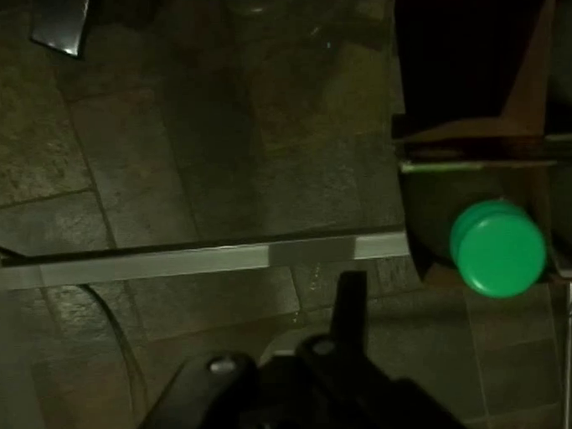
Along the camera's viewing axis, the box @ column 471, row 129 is 210 millimeters out.
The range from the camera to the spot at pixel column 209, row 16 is 1052 millimeters.
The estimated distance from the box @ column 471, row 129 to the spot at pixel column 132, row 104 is 972 millimeters.
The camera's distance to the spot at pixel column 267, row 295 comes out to 1176 millimeters.
